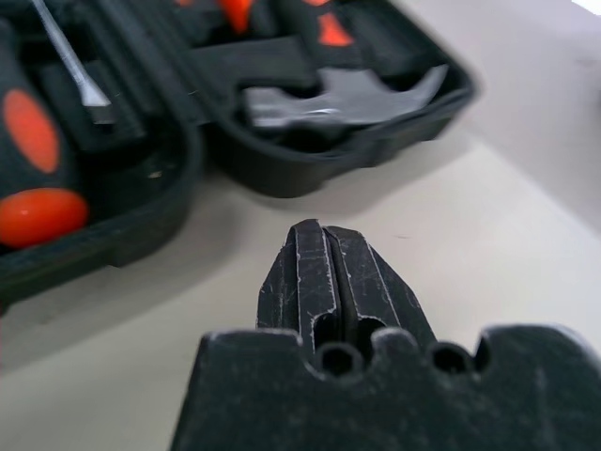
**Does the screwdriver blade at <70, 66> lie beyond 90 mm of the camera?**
Yes

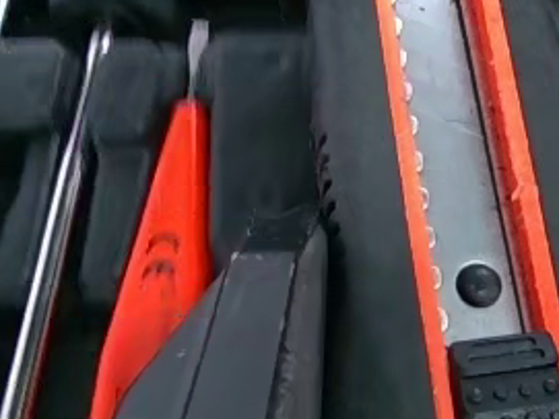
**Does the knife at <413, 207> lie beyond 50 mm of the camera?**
Yes

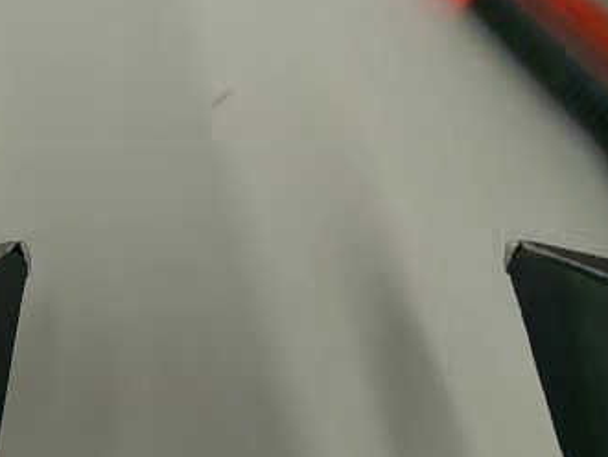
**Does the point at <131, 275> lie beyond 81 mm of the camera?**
Yes

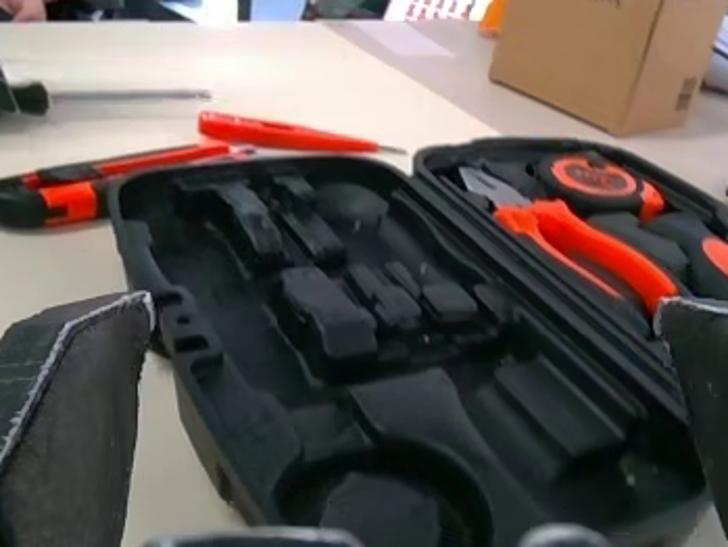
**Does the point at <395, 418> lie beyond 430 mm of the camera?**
No

